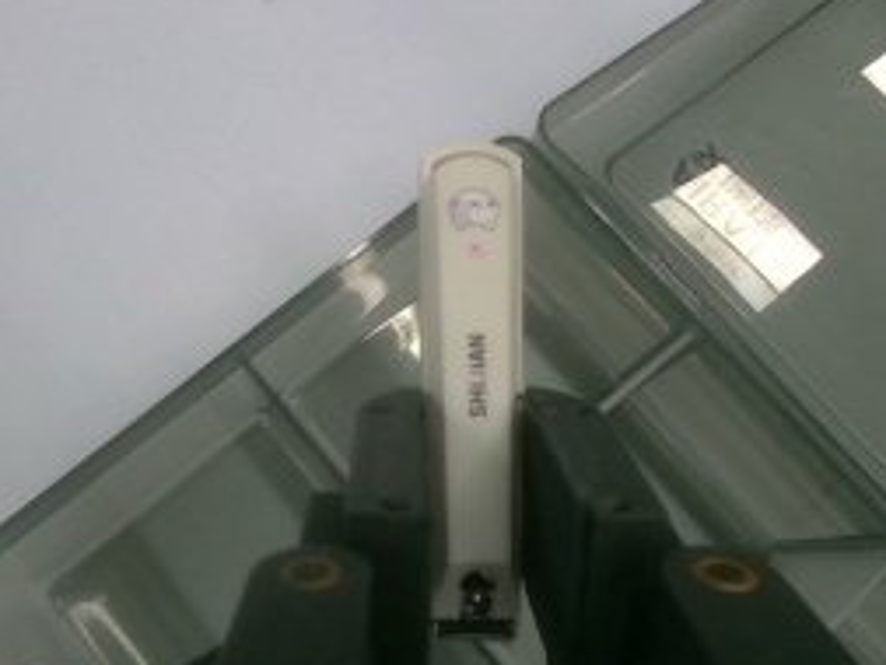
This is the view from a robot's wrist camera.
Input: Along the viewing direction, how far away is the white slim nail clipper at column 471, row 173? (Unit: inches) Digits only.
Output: 3.5
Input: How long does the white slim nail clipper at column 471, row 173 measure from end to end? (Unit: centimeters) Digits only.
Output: 5.8
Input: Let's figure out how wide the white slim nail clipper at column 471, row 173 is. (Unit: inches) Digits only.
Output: 0.4
